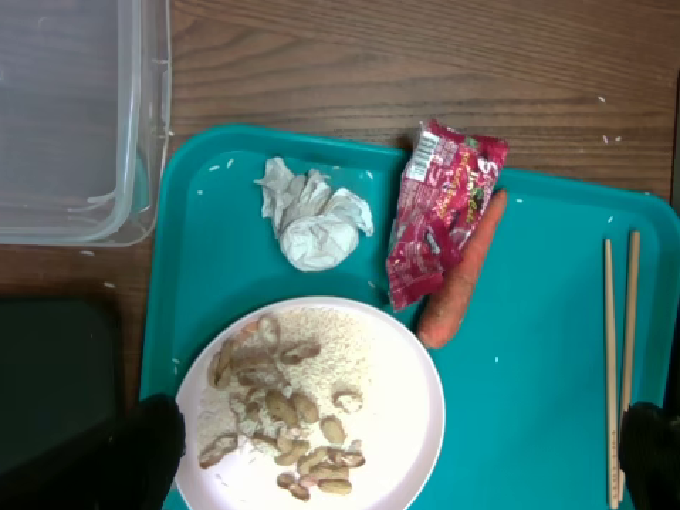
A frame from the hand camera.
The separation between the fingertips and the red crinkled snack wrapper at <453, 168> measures 0.244 m.
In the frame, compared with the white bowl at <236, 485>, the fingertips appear higher.
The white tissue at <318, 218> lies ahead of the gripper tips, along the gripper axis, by 0.207 m.
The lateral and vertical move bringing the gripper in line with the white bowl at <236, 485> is 0.115 m left and 0.210 m down.
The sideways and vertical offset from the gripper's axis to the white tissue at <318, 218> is 0.054 m left and 0.036 m down.
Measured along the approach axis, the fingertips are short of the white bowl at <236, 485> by 0.145 m.
